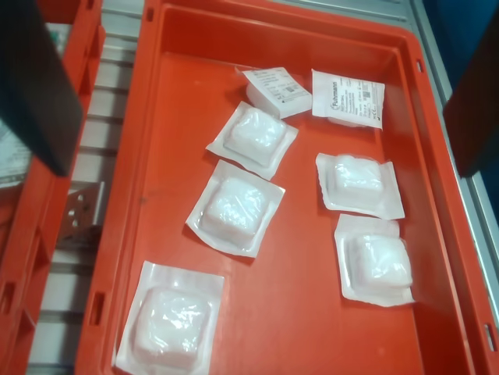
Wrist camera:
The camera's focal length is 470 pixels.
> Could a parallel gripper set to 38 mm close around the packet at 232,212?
no
